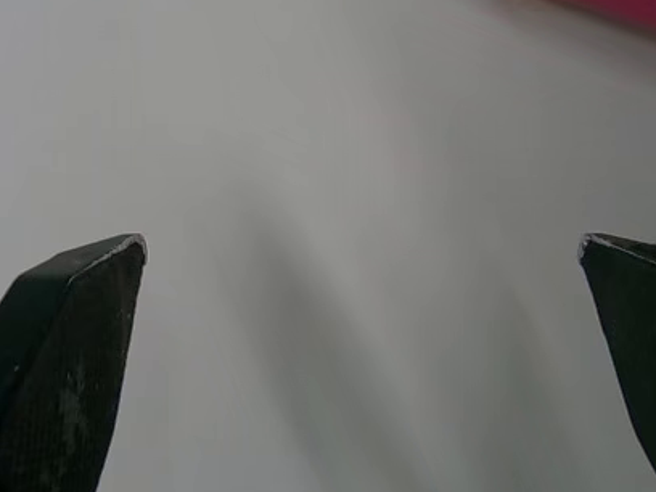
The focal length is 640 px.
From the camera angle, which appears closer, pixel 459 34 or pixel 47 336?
pixel 47 336

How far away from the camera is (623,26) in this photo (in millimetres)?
126

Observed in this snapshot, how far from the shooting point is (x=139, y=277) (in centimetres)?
10.0

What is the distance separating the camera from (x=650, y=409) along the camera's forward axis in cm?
8.3

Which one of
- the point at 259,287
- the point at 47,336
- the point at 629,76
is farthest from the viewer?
the point at 259,287

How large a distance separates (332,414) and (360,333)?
0.74 inches

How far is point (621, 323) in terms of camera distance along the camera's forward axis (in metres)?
0.090

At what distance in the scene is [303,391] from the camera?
143 millimetres

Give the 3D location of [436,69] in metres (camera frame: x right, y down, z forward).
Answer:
(0.023, -0.038, 0.134)

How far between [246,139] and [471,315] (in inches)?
2.53

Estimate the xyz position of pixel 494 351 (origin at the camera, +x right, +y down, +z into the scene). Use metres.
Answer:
(0.034, 0.021, 0.131)

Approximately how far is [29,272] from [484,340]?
0.294 ft

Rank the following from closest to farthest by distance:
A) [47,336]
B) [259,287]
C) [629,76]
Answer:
[47,336] < [629,76] < [259,287]

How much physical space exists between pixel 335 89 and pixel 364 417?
0.072 meters

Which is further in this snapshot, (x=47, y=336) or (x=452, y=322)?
(x=452, y=322)

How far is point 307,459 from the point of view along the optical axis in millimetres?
143

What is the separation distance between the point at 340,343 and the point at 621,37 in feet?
0.285

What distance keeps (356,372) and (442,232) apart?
36 mm

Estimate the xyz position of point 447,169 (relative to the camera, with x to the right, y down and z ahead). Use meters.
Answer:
(0.025, -0.016, 0.134)

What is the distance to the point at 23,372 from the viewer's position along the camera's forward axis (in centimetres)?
6.0

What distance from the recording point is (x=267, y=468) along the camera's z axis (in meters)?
0.144

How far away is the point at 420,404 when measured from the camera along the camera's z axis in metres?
0.137
